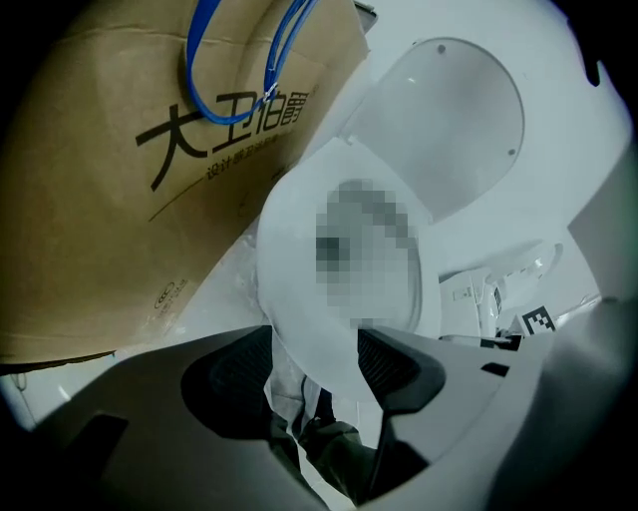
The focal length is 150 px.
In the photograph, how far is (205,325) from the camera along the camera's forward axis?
0.394 m

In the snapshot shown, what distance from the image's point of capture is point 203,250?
31.4 cm

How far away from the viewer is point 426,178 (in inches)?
12.08

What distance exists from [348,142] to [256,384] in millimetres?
404

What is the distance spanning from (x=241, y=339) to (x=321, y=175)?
0.765 ft

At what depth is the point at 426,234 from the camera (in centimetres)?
33.7

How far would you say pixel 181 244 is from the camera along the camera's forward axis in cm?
21.6

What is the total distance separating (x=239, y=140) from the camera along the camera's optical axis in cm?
18.5

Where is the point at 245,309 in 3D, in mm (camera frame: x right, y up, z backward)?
(-246, -190, -463)

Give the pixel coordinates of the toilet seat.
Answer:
(298,298)

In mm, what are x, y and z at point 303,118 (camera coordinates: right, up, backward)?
(-40, 355, -318)

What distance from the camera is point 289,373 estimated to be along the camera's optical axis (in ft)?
1.356

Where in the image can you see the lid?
[450,131]

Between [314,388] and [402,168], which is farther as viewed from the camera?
[314,388]

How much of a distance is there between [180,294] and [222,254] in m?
0.187

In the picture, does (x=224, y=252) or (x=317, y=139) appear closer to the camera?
(x=224, y=252)

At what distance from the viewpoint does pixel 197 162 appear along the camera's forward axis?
14.1 cm

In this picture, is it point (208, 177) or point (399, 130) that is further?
point (399, 130)

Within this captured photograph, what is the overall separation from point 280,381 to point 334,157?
2.072ft
